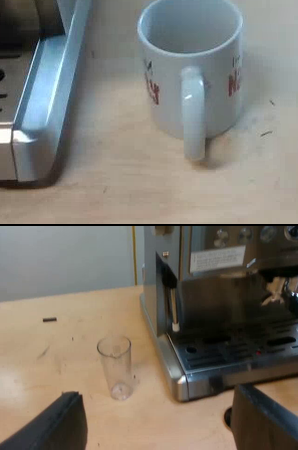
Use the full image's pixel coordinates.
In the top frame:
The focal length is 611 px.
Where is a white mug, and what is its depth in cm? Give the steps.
Location: (191, 71)
Edges: (145, 75), (240, 75)
Size in the image = 240 - 145 = 95 px
True size ≈ 7.4 cm
Depth = focal length * true size / size in the image = 611 * 7.4 / 95 = 47.6 cm
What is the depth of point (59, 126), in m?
0.492
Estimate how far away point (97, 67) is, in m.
0.582
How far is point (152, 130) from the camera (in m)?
0.518
